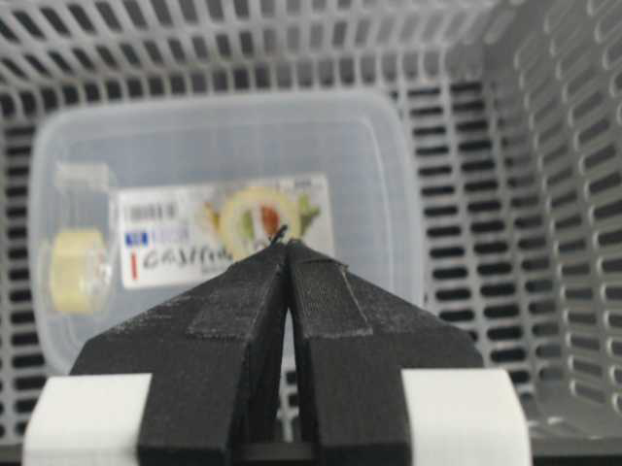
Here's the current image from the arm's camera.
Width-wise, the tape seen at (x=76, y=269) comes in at 3.1 cm.
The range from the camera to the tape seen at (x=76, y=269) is 29.6 cm.
